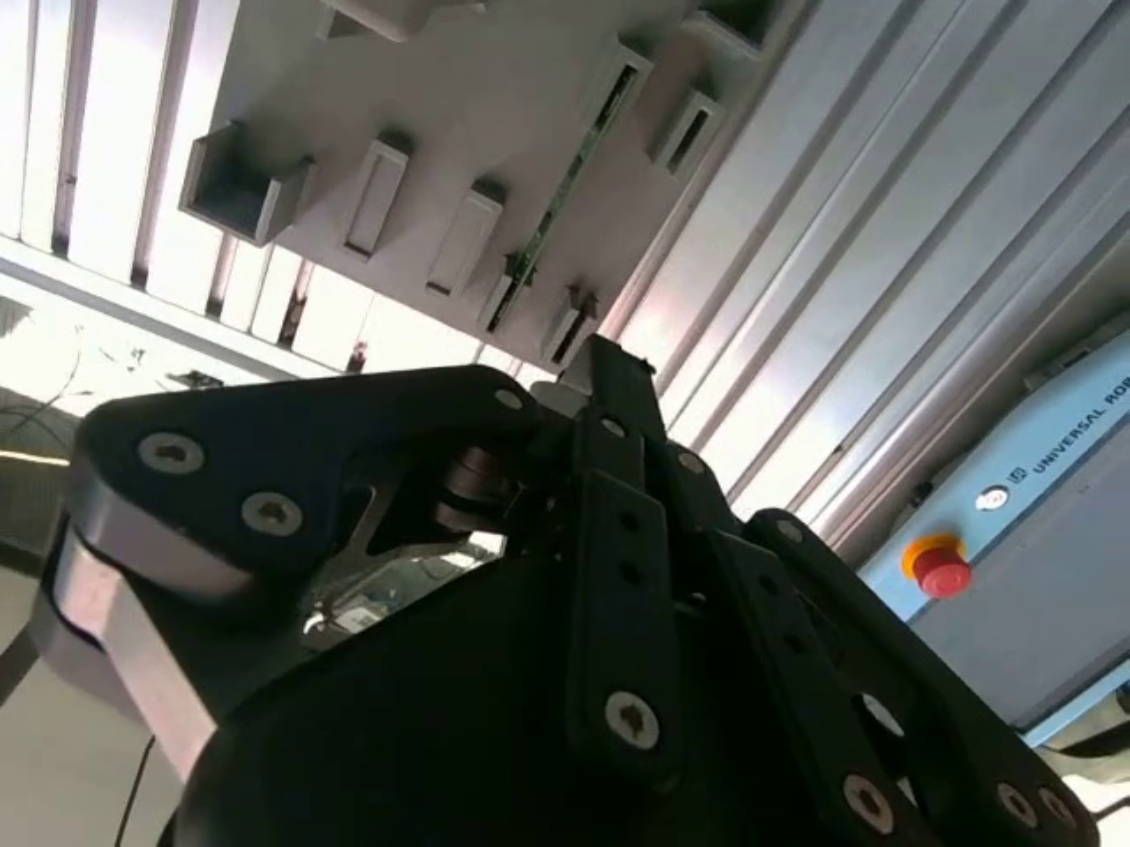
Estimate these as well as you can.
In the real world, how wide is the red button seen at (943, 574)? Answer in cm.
3.0 cm
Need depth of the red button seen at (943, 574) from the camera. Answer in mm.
389 mm
